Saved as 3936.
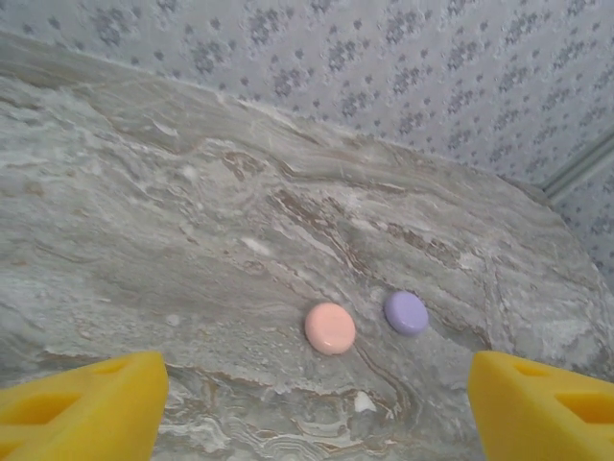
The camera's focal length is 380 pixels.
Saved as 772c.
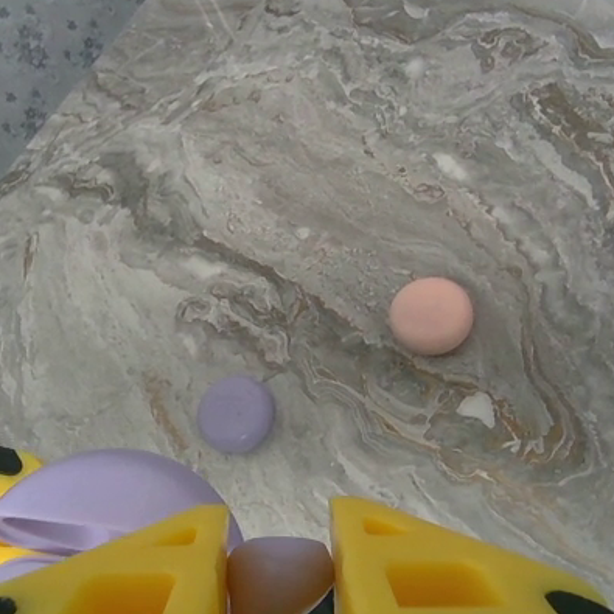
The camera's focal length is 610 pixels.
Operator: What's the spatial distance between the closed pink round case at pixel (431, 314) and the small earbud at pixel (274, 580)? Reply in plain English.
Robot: The distance is about 28.9 centimeters.
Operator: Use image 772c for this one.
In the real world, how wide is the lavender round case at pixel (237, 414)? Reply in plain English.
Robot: Best guess: 5.0 centimeters.
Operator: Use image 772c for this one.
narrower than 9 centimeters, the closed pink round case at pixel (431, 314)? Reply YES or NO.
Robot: YES
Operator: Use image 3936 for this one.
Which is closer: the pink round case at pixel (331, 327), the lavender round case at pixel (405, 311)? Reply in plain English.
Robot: I'd say the pink round case.
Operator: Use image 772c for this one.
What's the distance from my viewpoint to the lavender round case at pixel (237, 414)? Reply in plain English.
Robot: The camera is 37.4 centimeters from the lavender round case at pixel (237, 414).
